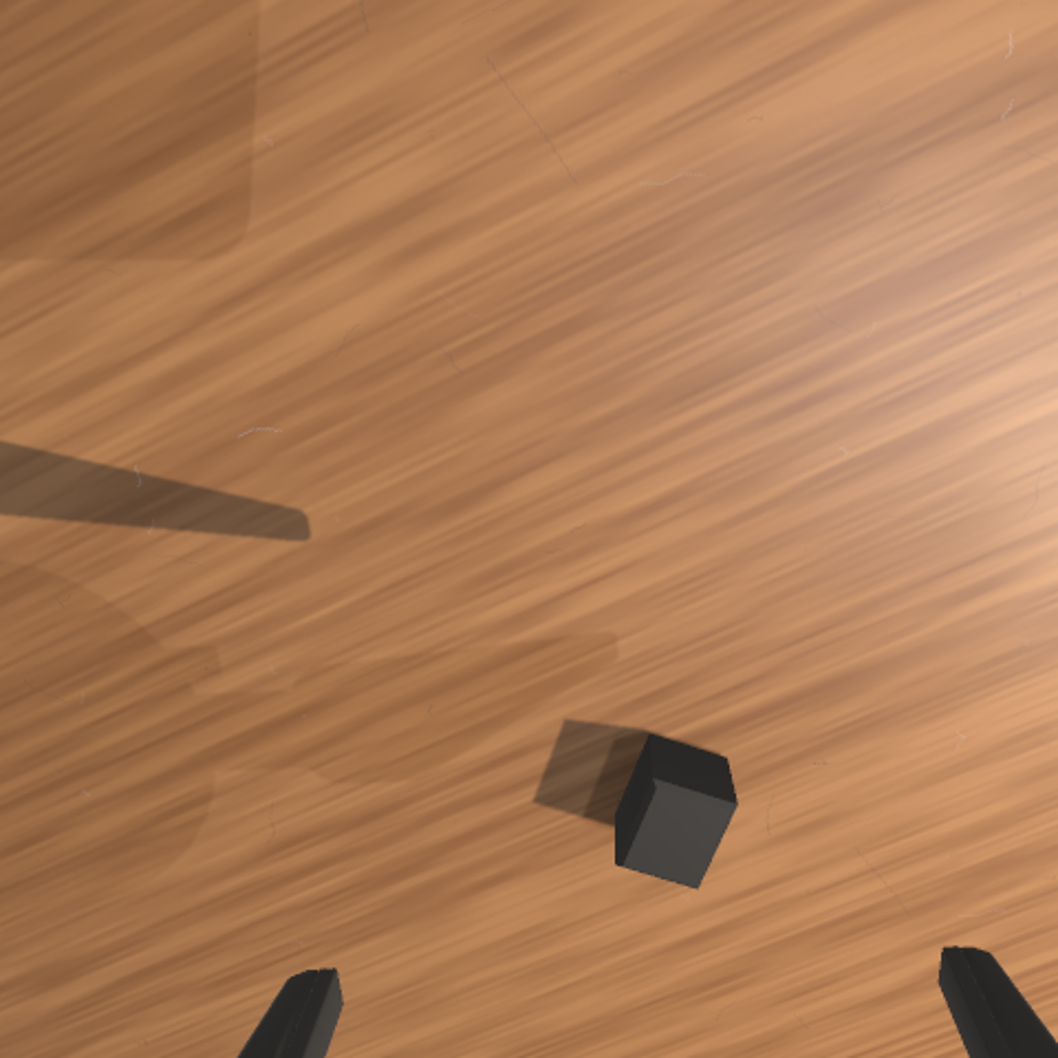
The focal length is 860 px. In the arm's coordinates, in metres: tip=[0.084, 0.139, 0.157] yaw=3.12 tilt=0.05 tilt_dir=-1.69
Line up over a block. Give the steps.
Block: at (673, 812)
Spot straight below the gripper: (628, 621)
Gap right in the picture ≈ 0.009 m
Gap up in the picture ≈ -0.039 m
Picture right, in the arm's axes = (cos(yaw), sin(yaw)) = (cos(3.12), sin(3.12)) = (-1.000, 0.022)
Picture up, in the arm's axes = (-sin(yaw), cos(yaw)) = (-0.022, -1.000)
Move = gap right * picture right + gap up * picture up = 0.009 * (-1.000, 0.022) + (-0.039) * (-0.022, -1.000) = (-0.008, 0.039) m
Goal = tip + move = (0.084, 0.139) + (-0.008, 0.039) = (0.076, 0.178) m
Distance to move = sqrt((-0.008)^2 + 0.039^2) = 0.040 m
Lined up before moving (within 0.02 m)? 0.040 >= 0.02, so no
